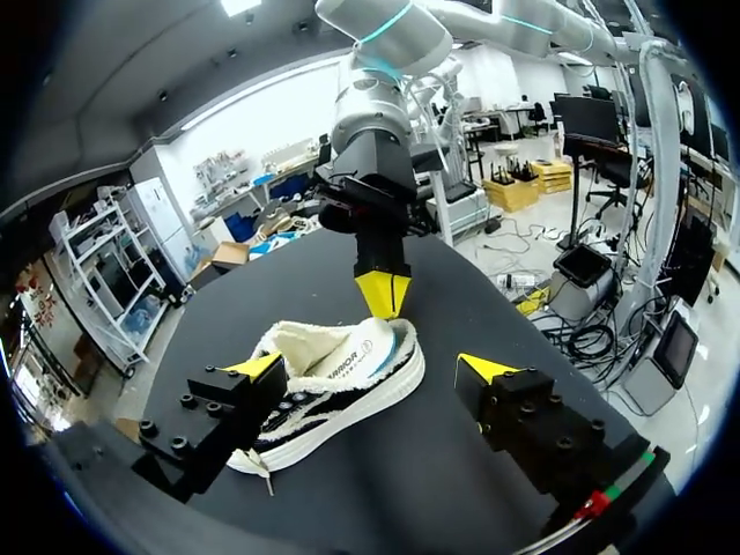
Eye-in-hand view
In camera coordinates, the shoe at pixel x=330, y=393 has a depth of 166 mm.
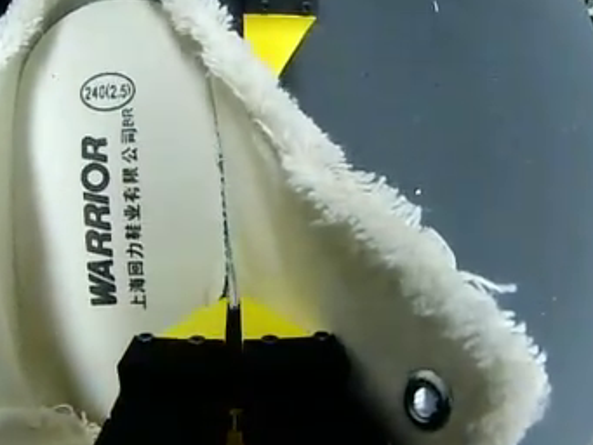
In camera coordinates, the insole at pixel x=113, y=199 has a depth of 94 mm.
